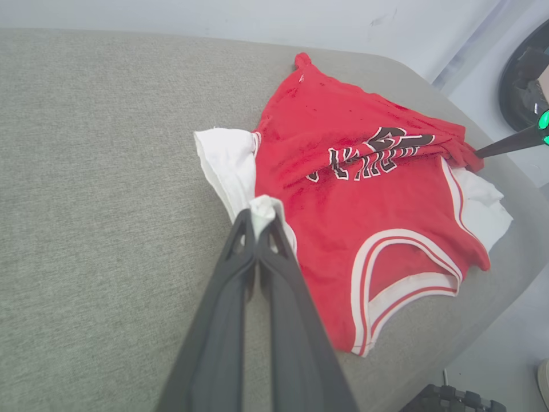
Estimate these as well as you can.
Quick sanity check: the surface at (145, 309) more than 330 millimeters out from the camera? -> no
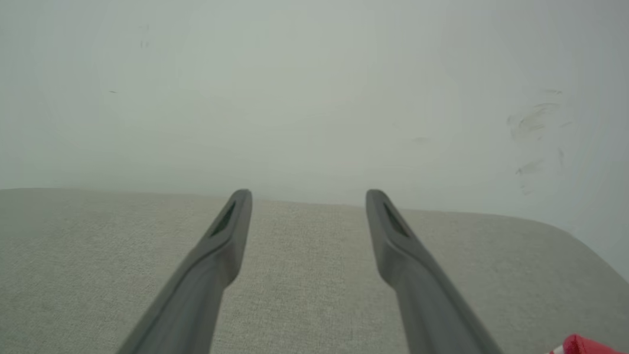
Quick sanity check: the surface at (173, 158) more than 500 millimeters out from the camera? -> yes
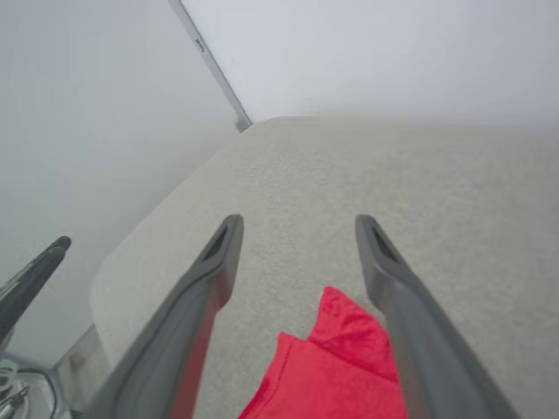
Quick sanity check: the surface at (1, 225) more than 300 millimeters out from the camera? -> yes
